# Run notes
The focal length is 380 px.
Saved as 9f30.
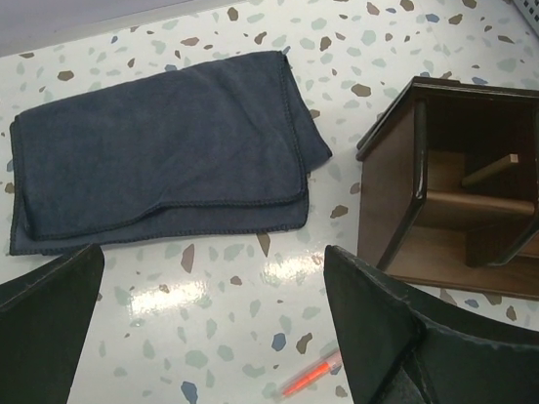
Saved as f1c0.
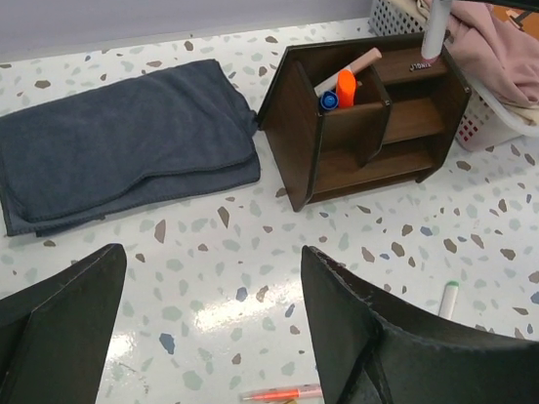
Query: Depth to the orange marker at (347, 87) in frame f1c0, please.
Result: Approx. 36.0 centimeters.
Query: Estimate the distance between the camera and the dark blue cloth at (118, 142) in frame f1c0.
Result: Approx. 45.3 centimeters.
